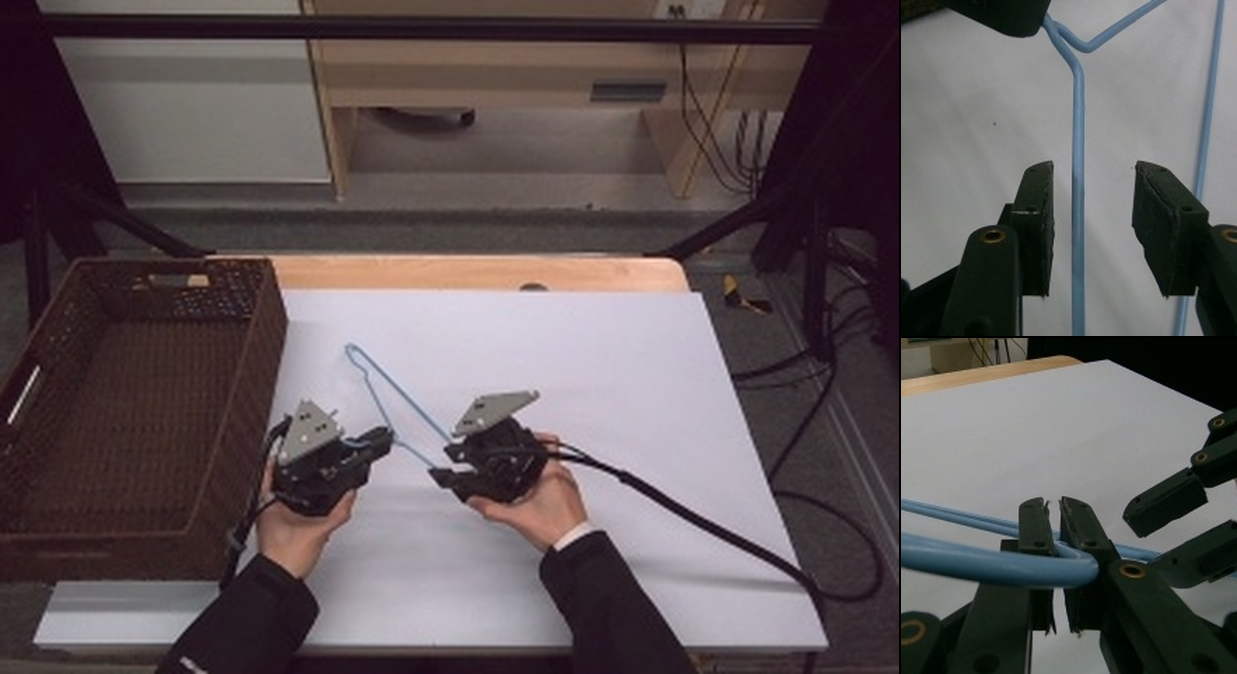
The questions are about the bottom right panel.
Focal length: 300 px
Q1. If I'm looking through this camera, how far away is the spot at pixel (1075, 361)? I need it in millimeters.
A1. Roughly 585 mm.

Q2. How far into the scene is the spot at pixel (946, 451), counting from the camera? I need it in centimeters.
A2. Roughly 27.8 cm.

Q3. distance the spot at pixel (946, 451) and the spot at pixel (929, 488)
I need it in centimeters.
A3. Roughly 5.4 cm.

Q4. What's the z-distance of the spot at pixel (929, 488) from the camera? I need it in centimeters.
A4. Roughly 23.8 cm.

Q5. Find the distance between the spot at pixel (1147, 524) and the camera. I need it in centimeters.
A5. Roughly 17.3 cm.

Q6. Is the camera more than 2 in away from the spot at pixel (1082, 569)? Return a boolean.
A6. True

